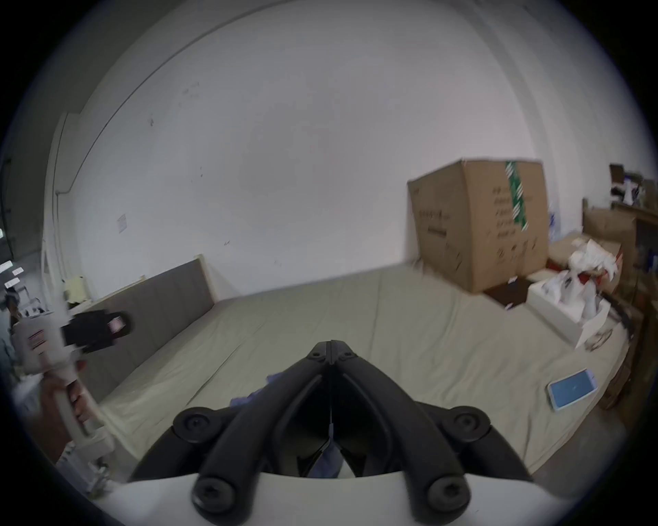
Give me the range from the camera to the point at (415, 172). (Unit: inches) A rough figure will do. 42
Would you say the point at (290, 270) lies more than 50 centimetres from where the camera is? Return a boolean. true
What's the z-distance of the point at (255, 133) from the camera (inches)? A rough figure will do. 41
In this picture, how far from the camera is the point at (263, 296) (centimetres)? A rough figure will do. 120
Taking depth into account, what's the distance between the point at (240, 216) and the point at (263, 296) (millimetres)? 556
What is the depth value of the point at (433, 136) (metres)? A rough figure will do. 0.97
